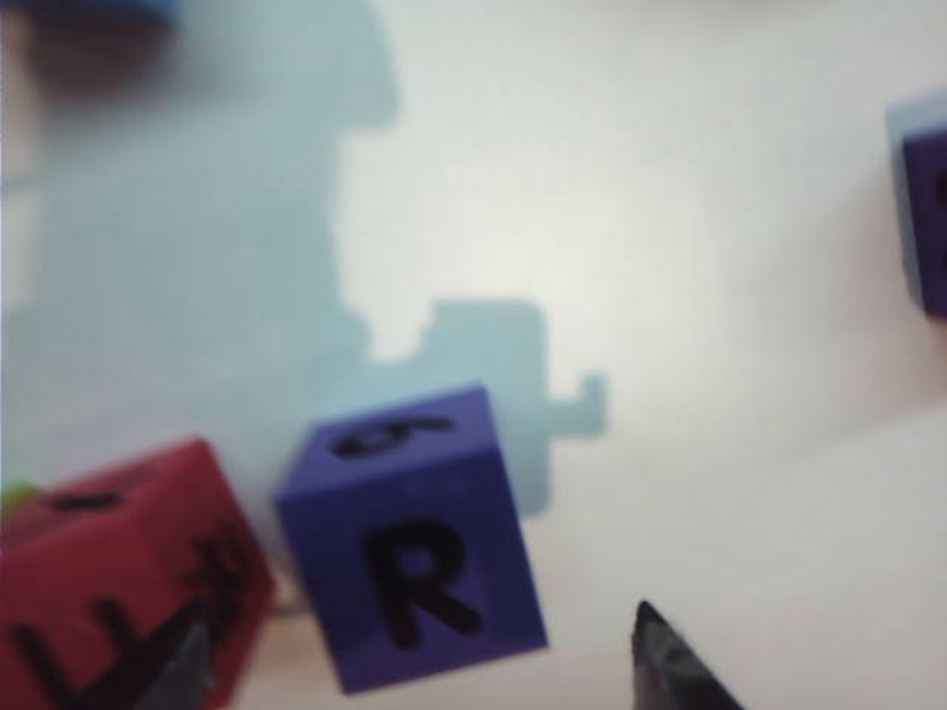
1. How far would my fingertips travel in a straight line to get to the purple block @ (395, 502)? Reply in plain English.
The distance separating the purple block @ (395, 502) from the fingertips is 52 millimeters.
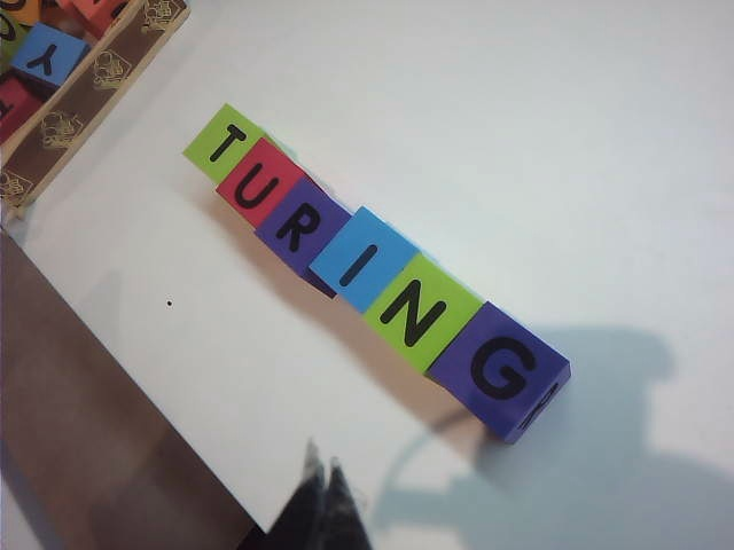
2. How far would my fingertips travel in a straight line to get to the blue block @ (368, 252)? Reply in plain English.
The distance separating the blue block @ (368, 252) from the fingertips is 219 millimeters.
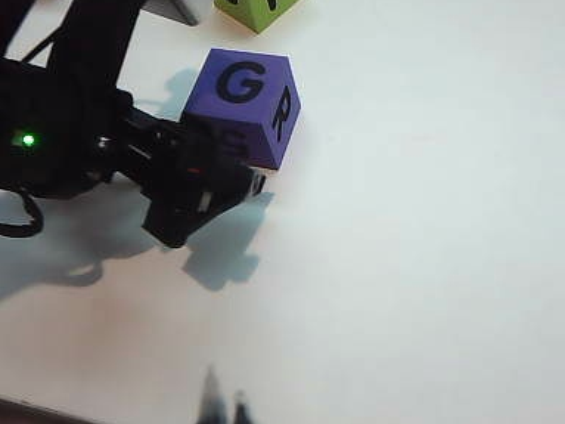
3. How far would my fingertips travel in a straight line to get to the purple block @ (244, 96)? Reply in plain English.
The distance separating the purple block @ (244, 96) from the fingertips is 302 millimeters.
